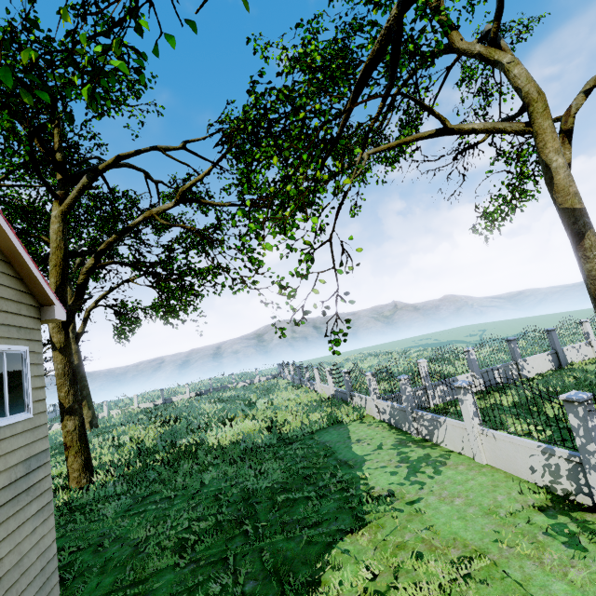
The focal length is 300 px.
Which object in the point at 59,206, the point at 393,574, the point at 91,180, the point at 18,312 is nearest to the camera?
the point at 393,574

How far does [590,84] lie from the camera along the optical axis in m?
13.5

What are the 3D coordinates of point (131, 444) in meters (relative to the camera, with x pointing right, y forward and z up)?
(-10.43, 18.70, -9.21)

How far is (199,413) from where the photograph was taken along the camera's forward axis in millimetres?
25516

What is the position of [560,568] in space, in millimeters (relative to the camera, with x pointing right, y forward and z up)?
(4371, 4969, -4511)

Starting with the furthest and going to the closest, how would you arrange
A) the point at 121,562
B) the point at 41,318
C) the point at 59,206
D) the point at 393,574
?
1. the point at 59,206
2. the point at 121,562
3. the point at 41,318
4. the point at 393,574

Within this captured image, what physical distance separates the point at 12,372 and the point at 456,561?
8.94 metres

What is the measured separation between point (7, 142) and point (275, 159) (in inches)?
428

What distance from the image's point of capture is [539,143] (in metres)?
13.2

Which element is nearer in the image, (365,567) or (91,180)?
(365,567)

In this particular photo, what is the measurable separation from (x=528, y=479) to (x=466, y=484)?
60.2 inches

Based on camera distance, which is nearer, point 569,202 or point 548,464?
point 548,464

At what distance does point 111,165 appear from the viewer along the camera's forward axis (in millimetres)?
16188

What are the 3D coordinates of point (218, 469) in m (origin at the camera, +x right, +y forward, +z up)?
(-3.32, 12.41, -7.16)

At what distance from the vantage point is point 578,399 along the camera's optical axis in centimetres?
611

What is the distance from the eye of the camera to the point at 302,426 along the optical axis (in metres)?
14.9

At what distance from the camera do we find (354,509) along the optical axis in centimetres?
772

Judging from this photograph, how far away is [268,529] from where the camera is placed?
7645 mm

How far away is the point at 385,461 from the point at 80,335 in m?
31.9

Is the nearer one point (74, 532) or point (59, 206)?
point (74, 532)

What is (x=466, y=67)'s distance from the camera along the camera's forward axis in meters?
26.6

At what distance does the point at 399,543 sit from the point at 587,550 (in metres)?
3.20

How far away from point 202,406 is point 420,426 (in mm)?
22070
